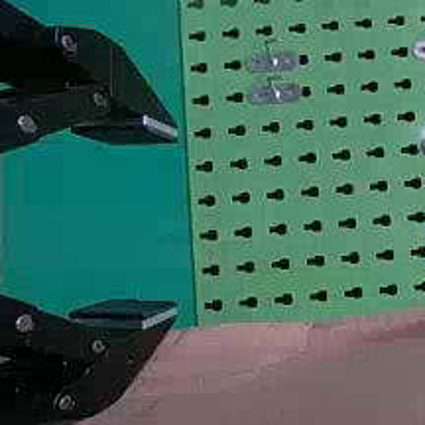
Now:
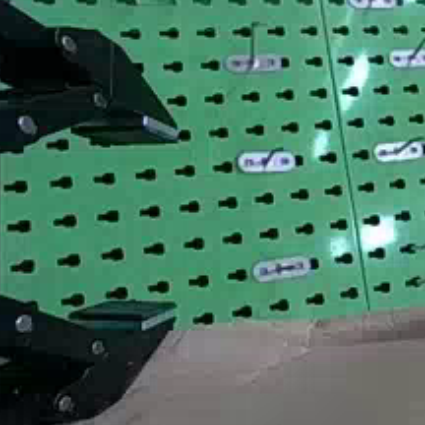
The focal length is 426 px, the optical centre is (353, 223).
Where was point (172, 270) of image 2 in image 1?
[362, 243]
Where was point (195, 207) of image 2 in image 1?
[384, 186]
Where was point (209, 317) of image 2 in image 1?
[394, 288]
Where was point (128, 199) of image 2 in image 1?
[327, 177]
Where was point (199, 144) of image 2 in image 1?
[389, 127]
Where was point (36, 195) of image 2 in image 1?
[254, 171]
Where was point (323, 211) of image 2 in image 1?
out of view
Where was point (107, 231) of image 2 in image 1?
[309, 204]
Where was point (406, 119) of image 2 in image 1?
out of view
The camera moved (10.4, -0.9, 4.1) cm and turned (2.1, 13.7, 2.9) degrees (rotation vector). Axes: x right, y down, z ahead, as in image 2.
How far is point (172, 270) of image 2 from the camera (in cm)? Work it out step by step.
Same point in image 1: (362, 243)
Lens distortion: small
Corrected for the turn = (362, 243) rotated by (-2.1, -13.7, -2.9) degrees = (260, 262)
Disparity in x = 260 - 172 = 88 px
Pixels from centre = 260 - 353 = -93 px
Depth = (focal length × move right - pixels from centre × move ahead) / disparity = (426 × 10.4 - (-93) × 4.1) / 88 = (4430.4 - (-381.3)) / 88 = 4811.7 / 88 = 54.7 cm
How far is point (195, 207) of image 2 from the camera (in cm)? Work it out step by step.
Same point in image 1: (384, 186)
Lens distortion: small
Corrected for the turn = (384, 186) rotated by (-2.1, -13.7, -2.9) degrees = (280, 202)
Disparity in x = 280 - 195 = 85 px
Pixels from centre = 280 - 353 = -73 px
Depth = (focal length × move right - pixels from centre × move ahead) / disparity = (426 × 10.4 - (-73) × 4.1) / 85 = (4430.4 - (-299.3)) / 85 = 4729.7 / 85 = 55.6 cm
